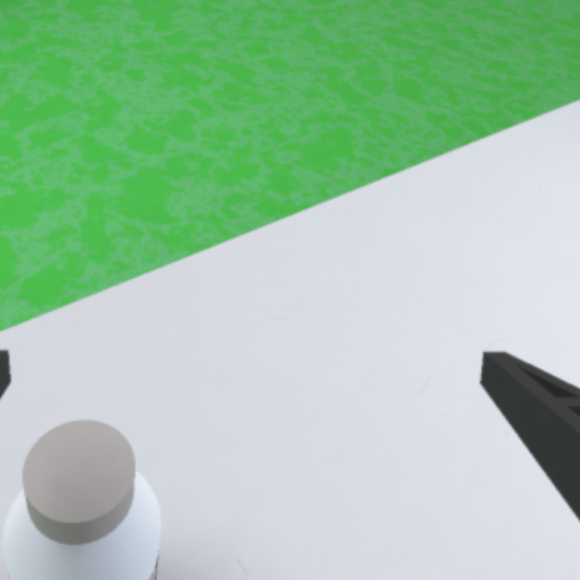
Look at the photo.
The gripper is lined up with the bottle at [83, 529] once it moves 4.2 cm to the left and 5.1 cm down.
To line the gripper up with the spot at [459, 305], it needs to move 14.3 cm to the right.
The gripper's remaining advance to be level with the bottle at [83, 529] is 1.1 cm.
